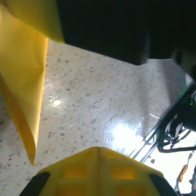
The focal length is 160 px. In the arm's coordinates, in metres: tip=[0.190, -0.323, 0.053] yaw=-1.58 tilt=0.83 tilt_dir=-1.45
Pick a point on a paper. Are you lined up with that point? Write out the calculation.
Paper: at (19, 73)
Where the gripper would land if lowered straight down: (58, 128)
Error right in the picture ≈ -0.021 m
Error up in the picture ≈ 0.047 m
Picture right, in the arm's axes = (cos(yaw), sin(yaw)) = (cos(-1.58), sin(-1.58)) = (-0.009, -1.000)
Picture up, in the arm's axes = (-sin(yaw), cos(yaw)) = (1.000, -0.009)
Move = error right · picture right + error up · picture up = -0.021 · (-0.009, -1.000) + 0.047 · (1.000, -0.009) = (0.047, 0.021) m
Goal = tip + move = (0.190, -0.323) + (0.047, 0.021) = (0.237, -0.302) m
Distance to move = √(0.047² + 0.021²) = 0.051 m
Lined up (within 0.02 m)? 0.051 ≥ 0.02, so no
